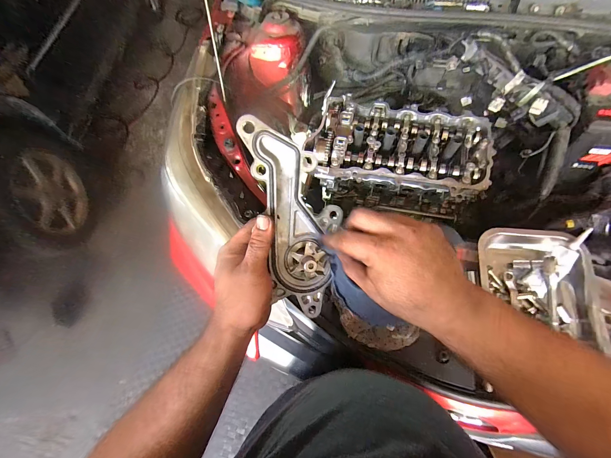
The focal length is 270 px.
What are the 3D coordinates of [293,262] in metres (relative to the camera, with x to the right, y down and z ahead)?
(-0.013, 0.038, 0.306)

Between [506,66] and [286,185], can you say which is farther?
[506,66]

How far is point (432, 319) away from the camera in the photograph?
0.213m

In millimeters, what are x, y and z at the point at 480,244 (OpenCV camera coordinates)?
(333, 29, 514)

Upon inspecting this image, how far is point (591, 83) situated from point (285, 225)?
0.814 metres

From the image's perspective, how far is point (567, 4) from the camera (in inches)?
23.73

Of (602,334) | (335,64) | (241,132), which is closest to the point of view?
(241,132)

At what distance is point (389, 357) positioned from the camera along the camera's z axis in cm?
50.2

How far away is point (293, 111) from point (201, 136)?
402 mm

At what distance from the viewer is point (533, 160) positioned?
2.342 feet

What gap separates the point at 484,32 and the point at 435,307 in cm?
72.2

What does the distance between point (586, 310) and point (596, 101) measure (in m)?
0.476

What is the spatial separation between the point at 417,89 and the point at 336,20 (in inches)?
15.59

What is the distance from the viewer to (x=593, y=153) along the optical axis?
66.1 cm

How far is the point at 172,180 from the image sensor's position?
62.9 centimetres

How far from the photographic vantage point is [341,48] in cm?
97.7

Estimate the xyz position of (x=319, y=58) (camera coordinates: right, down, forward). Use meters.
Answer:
(0.052, -0.625, 0.990)

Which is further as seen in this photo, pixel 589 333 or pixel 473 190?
pixel 473 190

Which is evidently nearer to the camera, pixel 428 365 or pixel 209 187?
pixel 428 365

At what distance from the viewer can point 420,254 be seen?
0.216 meters

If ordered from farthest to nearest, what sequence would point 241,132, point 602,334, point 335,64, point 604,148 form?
1. point 335,64
2. point 604,148
3. point 602,334
4. point 241,132

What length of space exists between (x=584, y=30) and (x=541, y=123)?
218 millimetres

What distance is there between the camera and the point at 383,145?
0.726m
